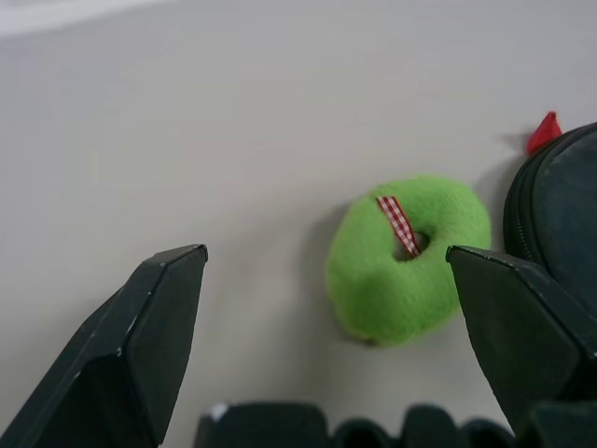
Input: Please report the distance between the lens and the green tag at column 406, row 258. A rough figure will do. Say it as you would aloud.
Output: thirteen centimetres
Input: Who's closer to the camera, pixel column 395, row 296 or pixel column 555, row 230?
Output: pixel column 395, row 296
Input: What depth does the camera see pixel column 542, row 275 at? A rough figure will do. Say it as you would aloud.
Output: seven centimetres
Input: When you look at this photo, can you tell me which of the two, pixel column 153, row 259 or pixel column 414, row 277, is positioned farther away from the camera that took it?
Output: pixel column 414, row 277
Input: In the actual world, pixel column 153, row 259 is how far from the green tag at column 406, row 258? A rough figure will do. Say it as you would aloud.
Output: nine centimetres
